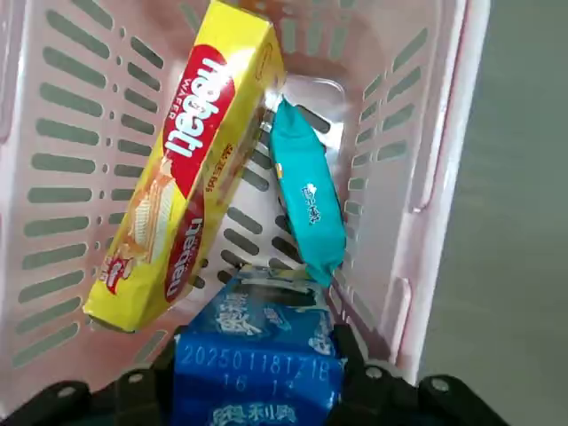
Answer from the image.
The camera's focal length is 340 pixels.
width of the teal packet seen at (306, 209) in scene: 37 millimetres.
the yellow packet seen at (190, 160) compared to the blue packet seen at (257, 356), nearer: The blue packet.
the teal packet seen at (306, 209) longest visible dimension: 131 millimetres.
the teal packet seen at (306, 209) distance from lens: 242 millimetres.
